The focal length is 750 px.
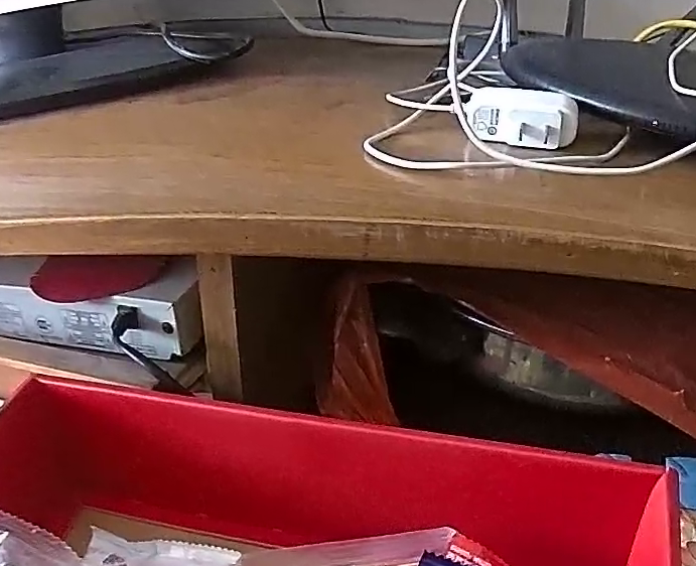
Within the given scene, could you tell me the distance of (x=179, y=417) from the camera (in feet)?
0.973

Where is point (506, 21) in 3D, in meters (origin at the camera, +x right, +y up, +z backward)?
(0.097, 0.180, -0.481)

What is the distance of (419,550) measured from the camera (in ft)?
0.834

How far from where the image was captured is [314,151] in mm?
371

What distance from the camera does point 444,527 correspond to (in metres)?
0.274

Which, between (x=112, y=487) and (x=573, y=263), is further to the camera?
(x=112, y=487)

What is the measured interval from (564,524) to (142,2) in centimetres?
68.1

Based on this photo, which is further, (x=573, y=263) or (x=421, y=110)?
(x=421, y=110)

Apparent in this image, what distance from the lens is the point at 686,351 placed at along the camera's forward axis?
35.8cm

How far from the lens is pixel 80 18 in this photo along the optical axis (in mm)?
748

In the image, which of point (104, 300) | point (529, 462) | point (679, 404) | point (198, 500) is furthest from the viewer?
point (104, 300)

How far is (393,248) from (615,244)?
8.6 cm

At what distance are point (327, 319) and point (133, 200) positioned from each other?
0.407ft

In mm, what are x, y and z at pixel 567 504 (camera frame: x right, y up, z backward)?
(80, -80, -256)

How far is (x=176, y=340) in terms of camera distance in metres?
0.383

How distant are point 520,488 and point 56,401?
0.204m

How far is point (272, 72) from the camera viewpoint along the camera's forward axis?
55.1 centimetres

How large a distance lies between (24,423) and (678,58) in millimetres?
422

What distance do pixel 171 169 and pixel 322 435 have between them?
16.3 centimetres

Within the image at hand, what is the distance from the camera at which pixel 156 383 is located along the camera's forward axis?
0.344 meters

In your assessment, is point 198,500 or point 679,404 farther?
point 679,404

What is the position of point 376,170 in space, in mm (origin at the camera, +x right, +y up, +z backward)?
(12, 52, -344)

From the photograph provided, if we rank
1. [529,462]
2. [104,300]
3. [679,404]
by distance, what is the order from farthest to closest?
[104,300], [679,404], [529,462]
